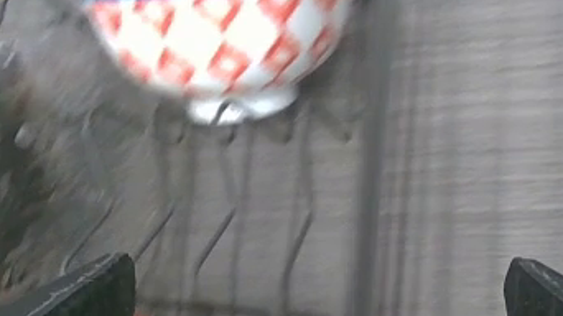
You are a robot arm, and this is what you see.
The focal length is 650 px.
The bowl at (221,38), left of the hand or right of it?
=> Easy: left.
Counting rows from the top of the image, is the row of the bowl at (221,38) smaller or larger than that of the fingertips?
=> The row number is smaller for the bowl at (221,38).
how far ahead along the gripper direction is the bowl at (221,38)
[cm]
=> That'd be 10.9 cm.
